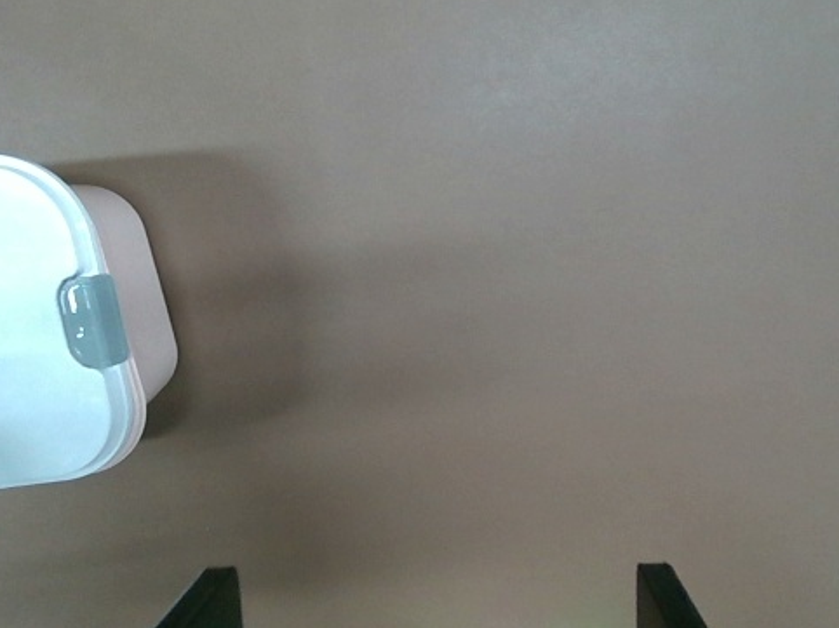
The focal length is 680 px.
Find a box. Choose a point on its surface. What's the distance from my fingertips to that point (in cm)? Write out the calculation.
Where the fingertips would meet: at (440, 576), depth ~ 16.4 cm
Box: at (147, 329), depth ~ 55.2 cm
Ahead = object depth - fingertip depth = 55.2 - 16.4 = 38.8 cm
Right of the fingertips ~ -26.7 cm
Down from the fingertips ~ -6.1 cm
Total distance = sqrt(ahead**2 + right**2 + down**2) = sqrt(38.8**2 + (-26.7)**2 + (-6.1)**2) = 47.5 cm
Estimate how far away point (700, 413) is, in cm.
65.7
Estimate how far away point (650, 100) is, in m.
0.58
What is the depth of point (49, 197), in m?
0.45
